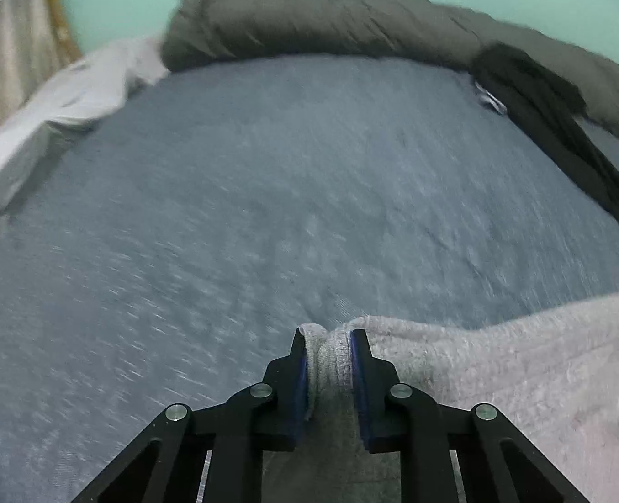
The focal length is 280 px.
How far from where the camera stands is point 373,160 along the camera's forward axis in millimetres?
295

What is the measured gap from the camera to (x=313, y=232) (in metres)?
0.23

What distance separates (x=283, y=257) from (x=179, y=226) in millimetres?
110

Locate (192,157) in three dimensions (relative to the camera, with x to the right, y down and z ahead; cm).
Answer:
(-14.9, -11.8, 32.1)

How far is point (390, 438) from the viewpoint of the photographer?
62mm

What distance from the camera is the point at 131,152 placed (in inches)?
14.00

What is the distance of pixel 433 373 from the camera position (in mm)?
132

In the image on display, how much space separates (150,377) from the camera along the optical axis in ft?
0.51

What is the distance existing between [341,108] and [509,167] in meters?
0.26

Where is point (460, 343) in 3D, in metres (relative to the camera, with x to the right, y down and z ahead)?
(0.088, 0.054, 0.142)

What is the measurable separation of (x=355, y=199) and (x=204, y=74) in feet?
1.90

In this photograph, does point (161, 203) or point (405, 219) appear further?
point (161, 203)

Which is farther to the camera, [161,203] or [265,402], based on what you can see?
[161,203]

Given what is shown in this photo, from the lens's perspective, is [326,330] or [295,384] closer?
[295,384]

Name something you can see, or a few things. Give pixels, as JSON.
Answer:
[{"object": "dark strip", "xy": [556, 124]}]

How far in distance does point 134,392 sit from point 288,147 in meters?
0.29

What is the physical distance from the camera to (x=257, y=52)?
0.57 meters

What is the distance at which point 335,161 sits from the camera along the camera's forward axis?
0.967 feet
